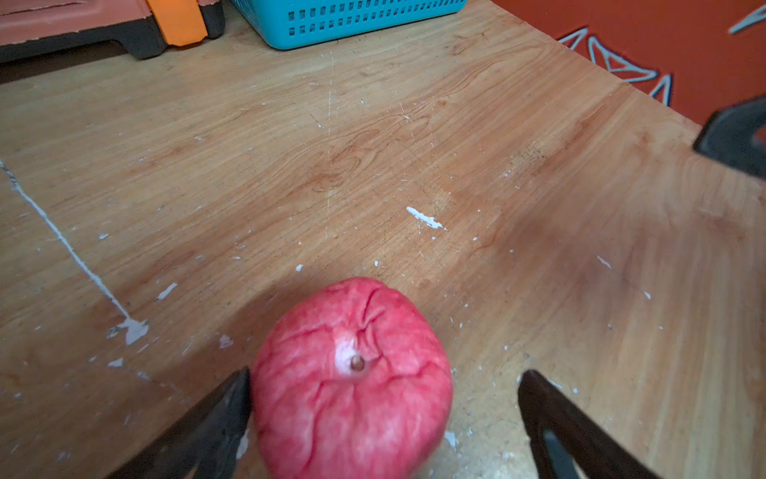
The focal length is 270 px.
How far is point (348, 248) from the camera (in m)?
0.173
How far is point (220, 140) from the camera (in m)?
0.199
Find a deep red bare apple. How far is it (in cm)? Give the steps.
Location: (352, 380)
Edge pixels: (251, 378), (451, 378)
Apparent size = 451 - 251 = 200 px
Physical size ≈ 6.8 cm
Distance = focal length × physical size / apparent size = 270 × 6.8 / 200 = 9.2 cm
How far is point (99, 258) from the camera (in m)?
0.146
